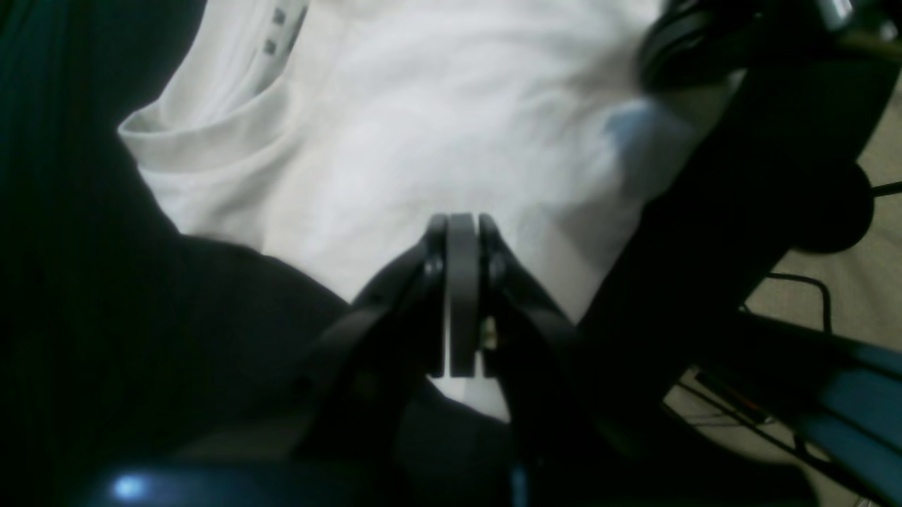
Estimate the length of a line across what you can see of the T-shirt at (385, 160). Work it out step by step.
Physical span ≈ 31.4 cm
Edges: (135, 160), (683, 160)
Span in pixels = 683 - 135 = 548 px
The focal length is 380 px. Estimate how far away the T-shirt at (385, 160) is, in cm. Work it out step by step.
Depth = focal length · physical span / span in pixels = 380 · 31.4 / 548 = 21.8 cm
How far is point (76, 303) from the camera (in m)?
0.258
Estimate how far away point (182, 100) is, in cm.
23.1
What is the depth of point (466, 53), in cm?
19.5
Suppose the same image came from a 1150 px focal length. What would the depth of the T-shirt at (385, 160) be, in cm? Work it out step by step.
Depth = focal length · physical span / span in pixels = 1150 · 31.4 / 548 = 65.9 cm
